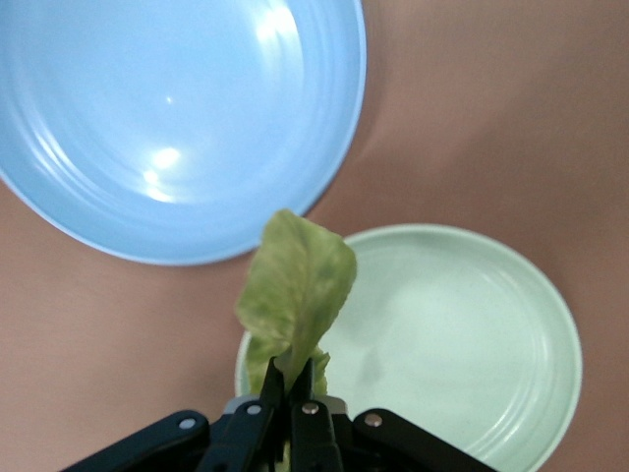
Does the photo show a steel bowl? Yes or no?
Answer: no
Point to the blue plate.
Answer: (168,118)
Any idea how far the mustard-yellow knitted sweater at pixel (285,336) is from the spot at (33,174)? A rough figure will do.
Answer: not in the image
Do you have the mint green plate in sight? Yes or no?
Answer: yes
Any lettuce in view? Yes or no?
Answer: yes
